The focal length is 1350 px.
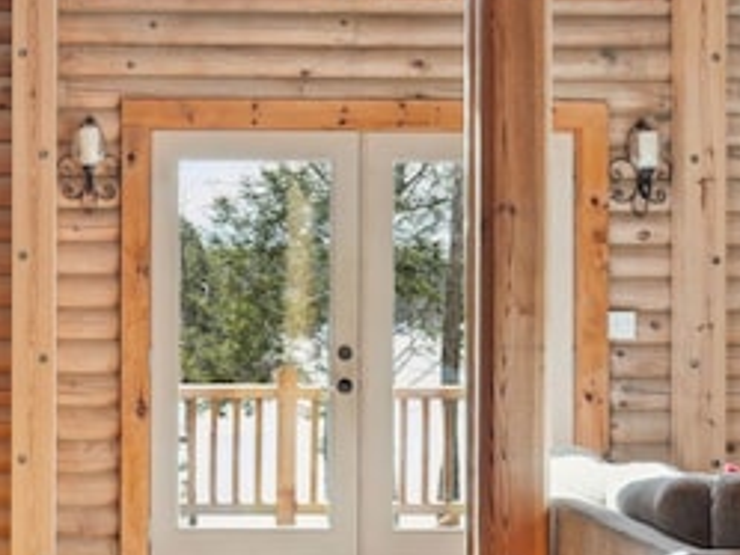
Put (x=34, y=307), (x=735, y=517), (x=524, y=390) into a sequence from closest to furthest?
(x=735, y=517) → (x=524, y=390) → (x=34, y=307)

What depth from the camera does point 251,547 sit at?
608 centimetres

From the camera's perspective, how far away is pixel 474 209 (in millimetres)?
3591

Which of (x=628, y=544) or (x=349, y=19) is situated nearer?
(x=628, y=544)

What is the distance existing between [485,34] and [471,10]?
127mm

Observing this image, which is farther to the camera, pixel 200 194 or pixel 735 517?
pixel 200 194

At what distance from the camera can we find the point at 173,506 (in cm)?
602

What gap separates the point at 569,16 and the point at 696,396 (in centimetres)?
180

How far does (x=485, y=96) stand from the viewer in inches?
140

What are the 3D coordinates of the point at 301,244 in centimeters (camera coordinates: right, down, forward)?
(-31, -15, 620)

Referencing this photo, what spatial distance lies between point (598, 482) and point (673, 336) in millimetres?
2970

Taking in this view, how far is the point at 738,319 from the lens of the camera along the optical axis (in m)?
6.46

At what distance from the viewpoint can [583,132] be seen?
638 centimetres

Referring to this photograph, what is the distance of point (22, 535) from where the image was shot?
226 inches

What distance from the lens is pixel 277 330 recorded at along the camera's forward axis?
6172 mm

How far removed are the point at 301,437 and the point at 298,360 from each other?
35 cm

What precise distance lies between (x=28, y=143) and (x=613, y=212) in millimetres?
2648

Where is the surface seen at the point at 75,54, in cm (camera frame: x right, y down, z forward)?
(-131, -100, 598)

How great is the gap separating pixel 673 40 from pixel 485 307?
330 cm

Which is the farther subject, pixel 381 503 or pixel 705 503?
pixel 381 503

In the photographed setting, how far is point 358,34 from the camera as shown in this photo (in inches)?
245

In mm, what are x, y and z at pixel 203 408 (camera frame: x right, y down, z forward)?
(-753, 593, 6101)

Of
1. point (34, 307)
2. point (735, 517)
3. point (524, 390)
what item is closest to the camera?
point (735, 517)
